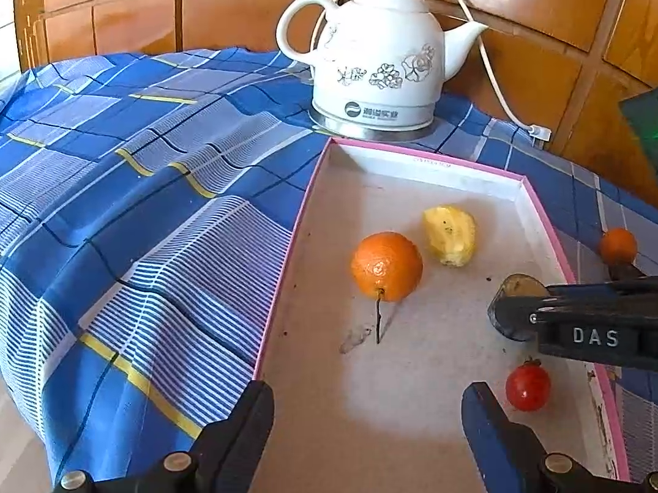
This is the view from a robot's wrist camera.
Taking x as the pixel column, increasing rightward, which object would argmin over x return: the white kettle or the small red tomato located at [529, 386]? Format: JSON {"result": "the white kettle"}
Moving straight at a fixed speed, which of the white kettle or the small red tomato located at [529, 386] would take the camera more seconds to touch? Format: JSON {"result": "the white kettle"}
After rotating the image 180 degrees, would the peeled yellow fruit located at [450, 237] be shown lower than the white kettle? Format: JSON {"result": "no"}
If crop_x is updated from the white kettle's center x to the small red tomato located at [529, 386]'s center x, does the crop move toward the left or right? Format: JSON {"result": "right"}
If the two objects were slid sideways until they lined up along the camera's line of sight, which would block the other from view, the small red tomato located at [529, 386] or the white kettle? Format: JSON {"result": "the small red tomato"}
